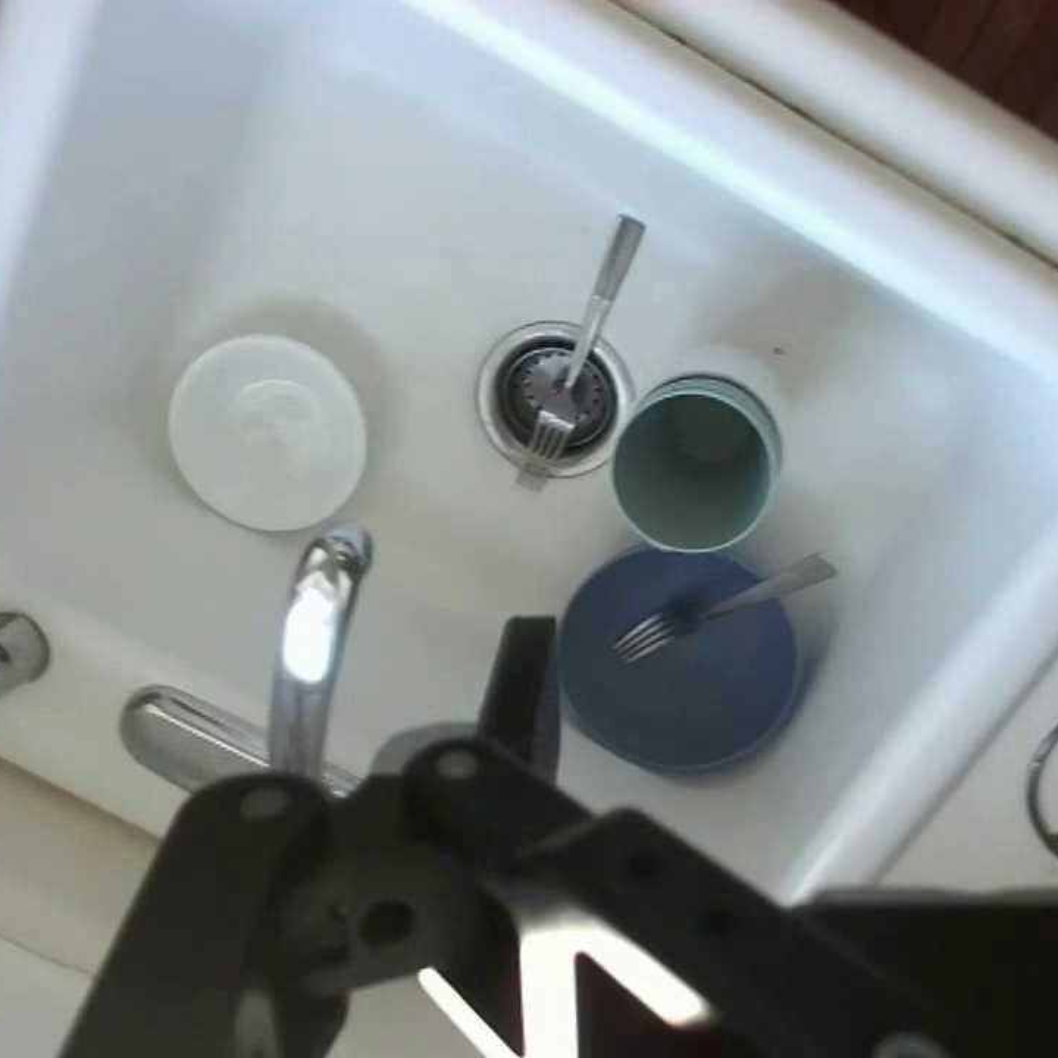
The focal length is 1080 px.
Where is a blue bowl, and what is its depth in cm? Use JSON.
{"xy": [688, 707], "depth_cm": 77.0}
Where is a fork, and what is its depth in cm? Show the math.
Position in the image: (669, 626)
Opposite edges: (614, 649), (824, 560)
Apparent size = √((824 − 614)² + (649 − 560)²) = 228 px
True size ≈ 16.2 cm
Depth = focal length × true size / apparent size = 1080 × 16.2 / 228 = 76.7 cm
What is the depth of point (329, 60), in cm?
68.8
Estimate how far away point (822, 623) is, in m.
0.755
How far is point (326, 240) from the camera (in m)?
0.734
